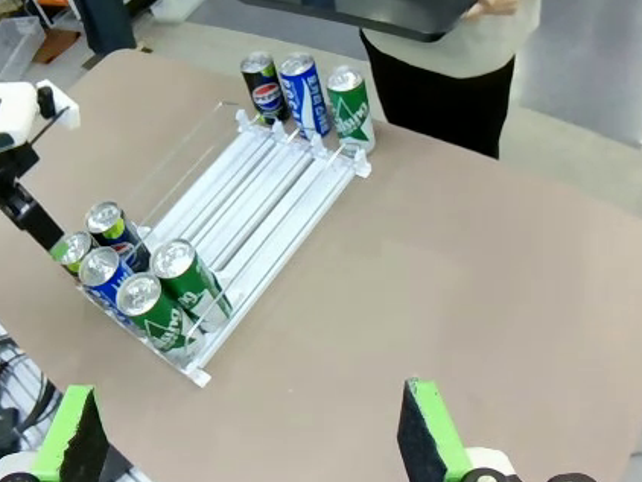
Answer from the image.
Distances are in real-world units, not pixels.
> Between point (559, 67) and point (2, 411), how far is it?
About 230 cm.
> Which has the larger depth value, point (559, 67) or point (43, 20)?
Point (43, 20).
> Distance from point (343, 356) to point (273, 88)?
About 42 cm.
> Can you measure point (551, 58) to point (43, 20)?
About 289 cm.
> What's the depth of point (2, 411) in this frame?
About 81 cm.
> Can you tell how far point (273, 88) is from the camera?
About 81 cm.
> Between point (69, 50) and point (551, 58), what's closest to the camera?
Point (551, 58).
